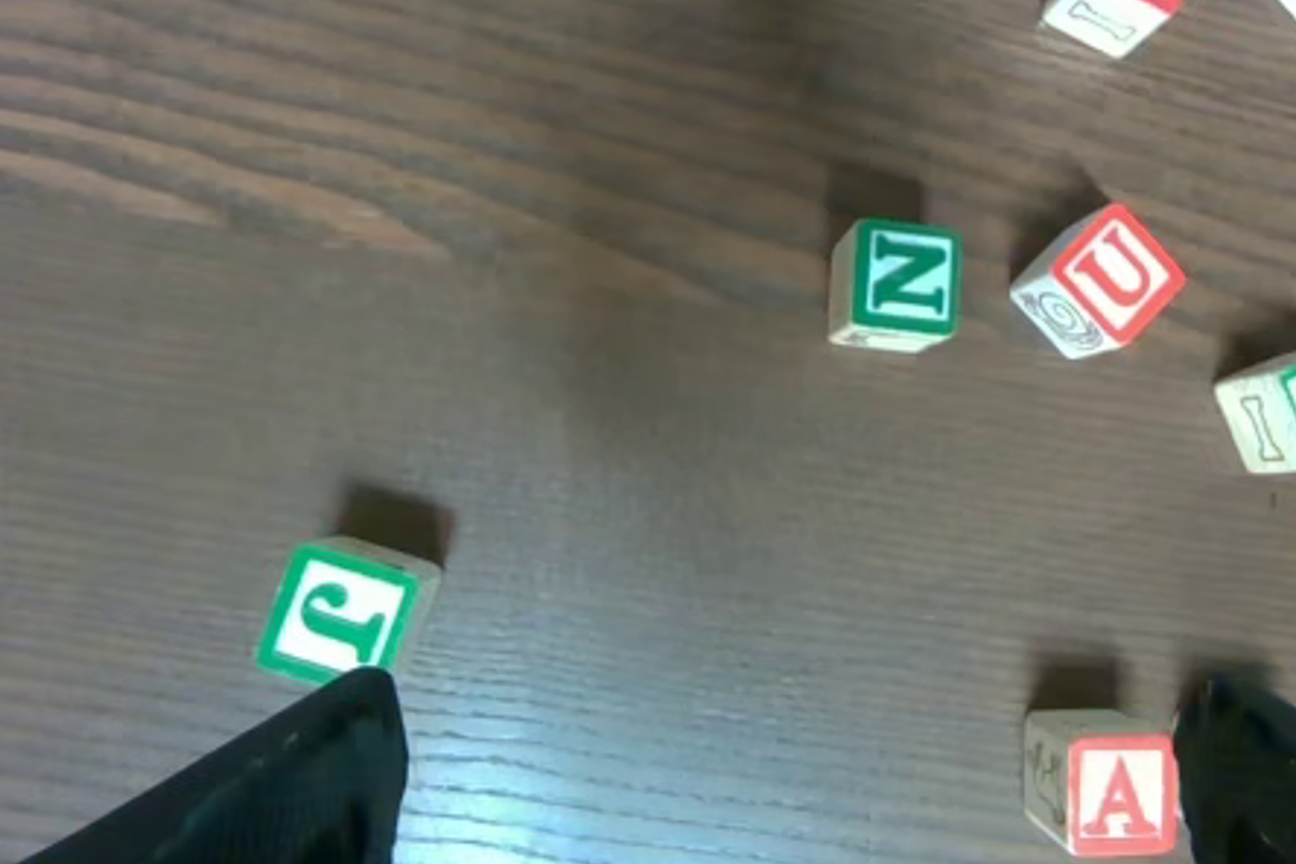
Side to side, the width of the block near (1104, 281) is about four centimetres.
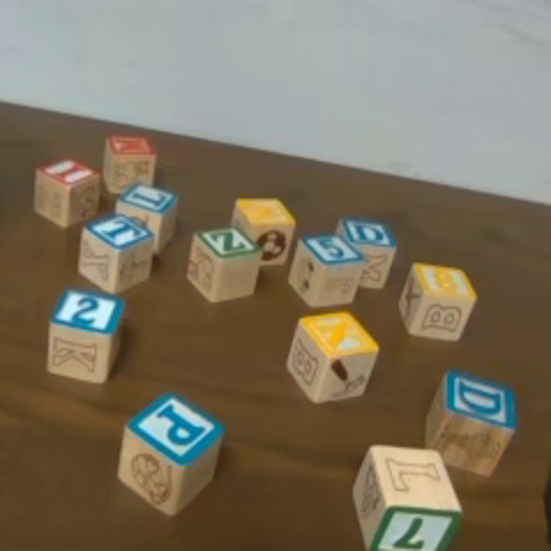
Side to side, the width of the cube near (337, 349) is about four centimetres.
